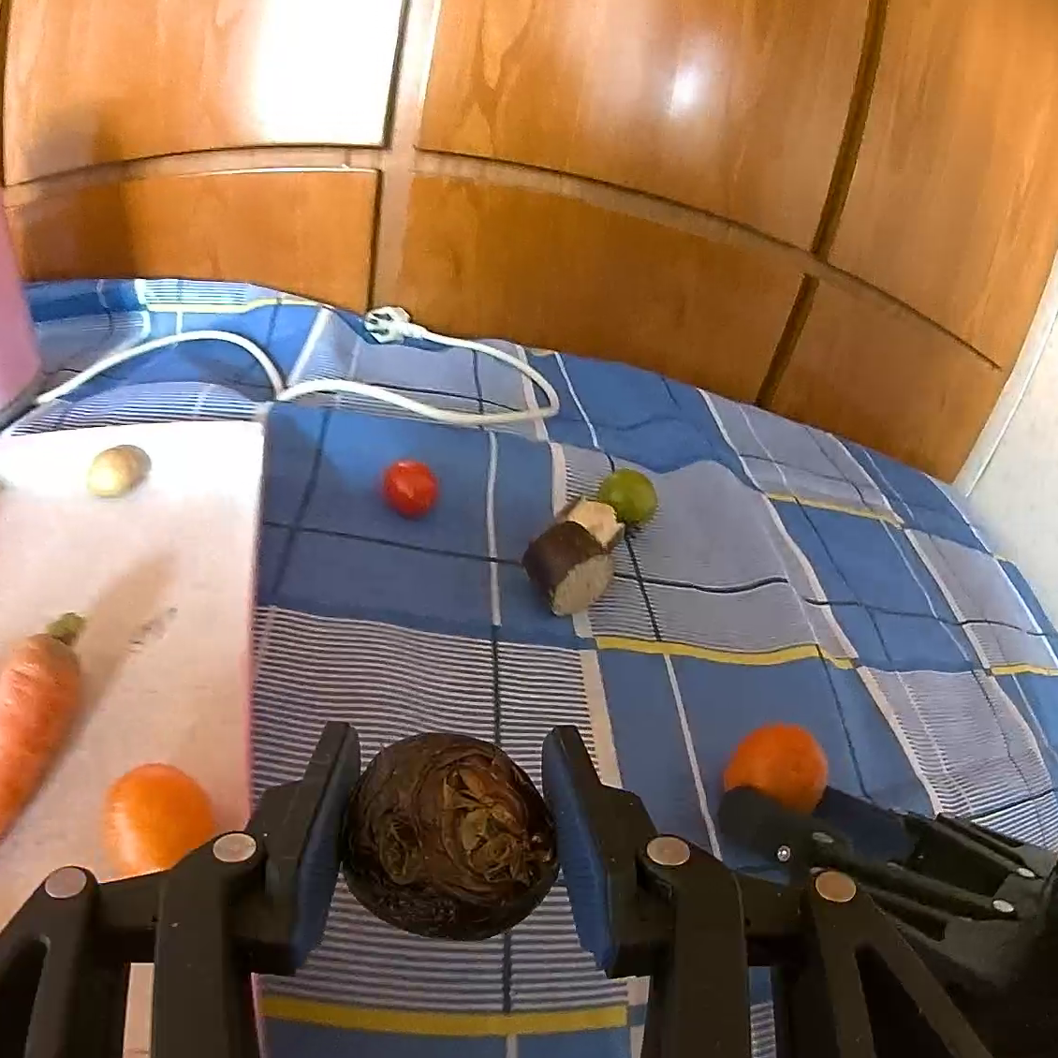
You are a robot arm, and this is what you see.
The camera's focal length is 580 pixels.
If this photo were rotated 90 degrees counterclockwise, would the cut dark-skinned chunk be below or above the red tomato near x=410, y=486?
above
Which side of the red tomato near x=410, y=486, right or left, should a spoon go if it must sit between the red tomato near x=410, y=486 and the lime in the picture?
right
Which way would a fan aimed from the carrot at the lime push the air, right or left as seen by the camera?
right
If this photo were printed and then turned round through a full circle, which side would the carrot be on, right or left?
left
If you slide a card upward over the picture from the bottom, which of the carrot or the red tomato near x=410, y=486 disappears sooner?
the carrot
If a sonar at the camera pinged, whose echo would come back first, the carrot or the cut dark-skinned chunk?
the carrot
